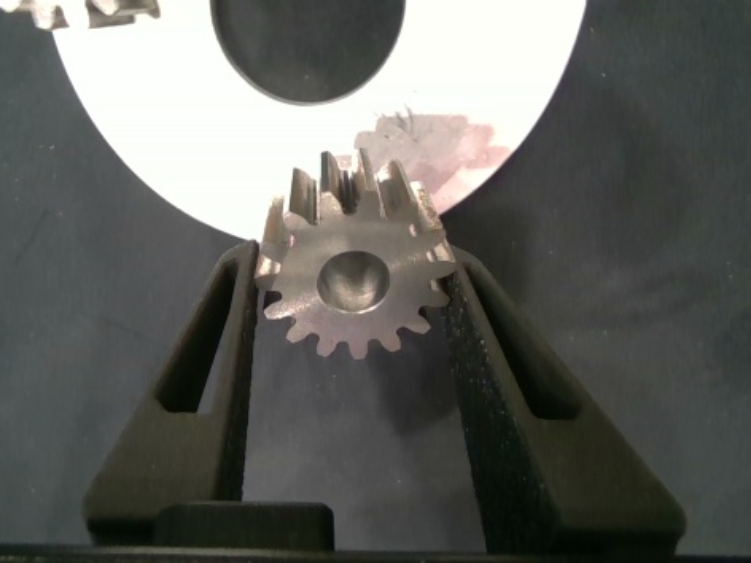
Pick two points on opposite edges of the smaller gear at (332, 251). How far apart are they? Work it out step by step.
True size ≈ 3.9 cm
Opposite edges: (265, 238), (449, 274)
Size in pixels = √((449 - 265)² + (274 - 238)²) = 187 px
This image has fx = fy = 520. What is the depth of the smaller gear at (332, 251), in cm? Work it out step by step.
Distance from the camera = focal length · true size / size in pixels = 520 · 3.9 / 187 = 10.8 cm
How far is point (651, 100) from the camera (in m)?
0.142
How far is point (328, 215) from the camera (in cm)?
10.3
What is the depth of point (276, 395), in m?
0.202
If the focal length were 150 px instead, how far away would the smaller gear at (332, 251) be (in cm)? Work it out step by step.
Distance from the camera = focal length · true size / size in pixels = 150 · 3.9 / 187 = 3.1 cm
